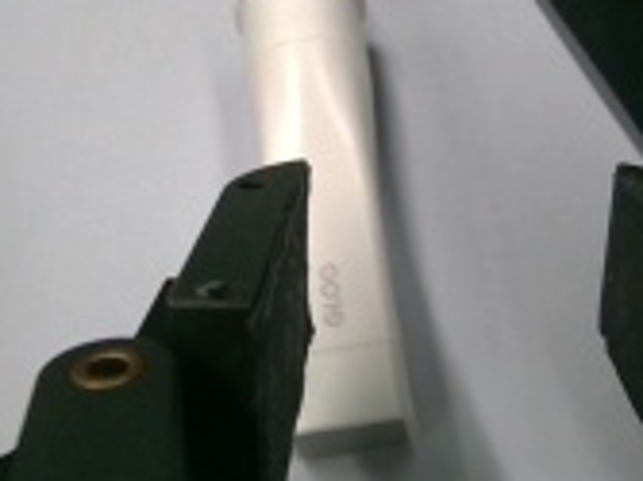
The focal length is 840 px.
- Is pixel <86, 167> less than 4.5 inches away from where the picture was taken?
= Nope.
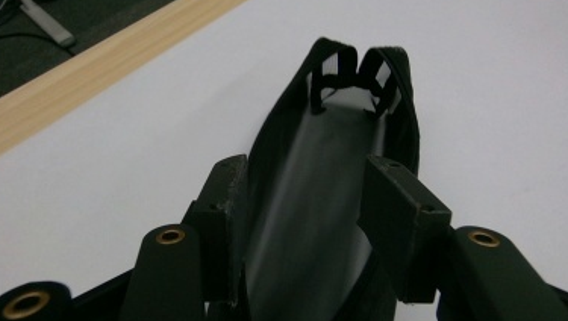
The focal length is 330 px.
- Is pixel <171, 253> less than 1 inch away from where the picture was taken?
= Nope.
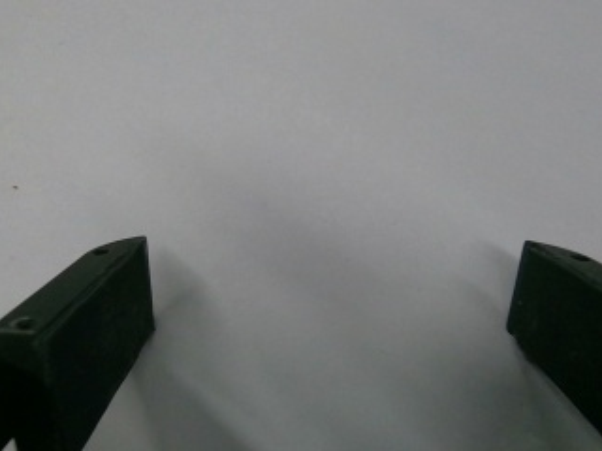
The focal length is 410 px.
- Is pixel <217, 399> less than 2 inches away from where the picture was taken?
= Nope.
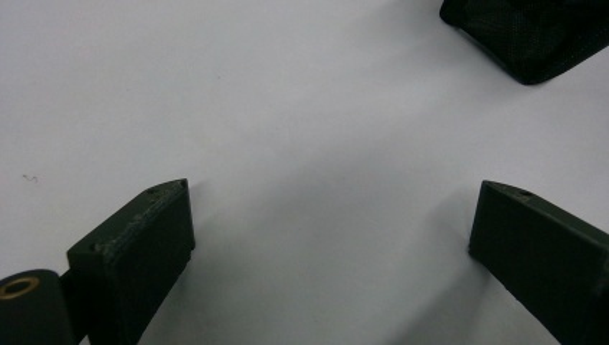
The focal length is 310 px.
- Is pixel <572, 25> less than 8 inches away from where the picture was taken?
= Yep.
